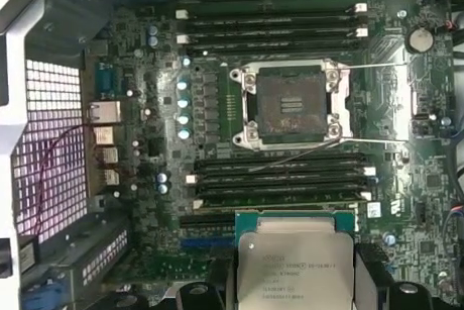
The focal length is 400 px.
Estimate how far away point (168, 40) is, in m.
0.345
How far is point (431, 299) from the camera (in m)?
0.103
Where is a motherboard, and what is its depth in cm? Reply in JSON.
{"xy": [298, 103], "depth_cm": 34.5}
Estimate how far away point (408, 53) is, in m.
0.350
